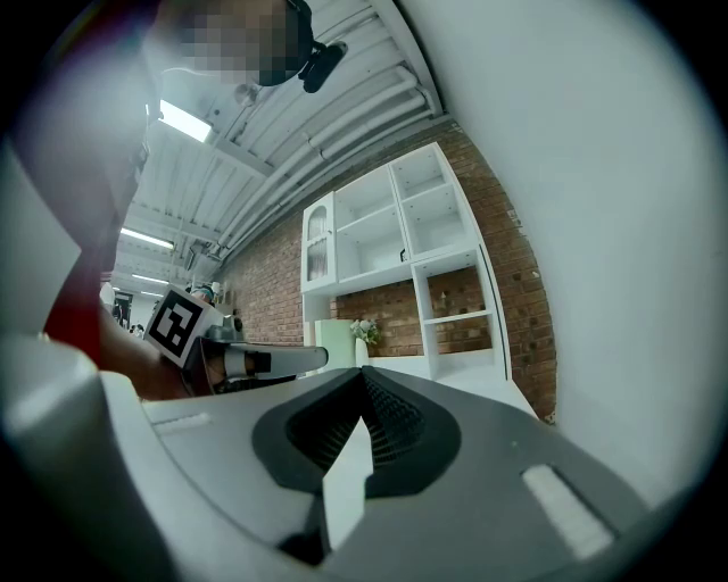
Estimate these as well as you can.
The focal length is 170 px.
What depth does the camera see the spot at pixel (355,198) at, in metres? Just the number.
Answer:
1.119
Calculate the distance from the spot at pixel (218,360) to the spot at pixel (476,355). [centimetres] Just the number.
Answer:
91.2
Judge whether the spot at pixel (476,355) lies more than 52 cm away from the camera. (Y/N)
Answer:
Y
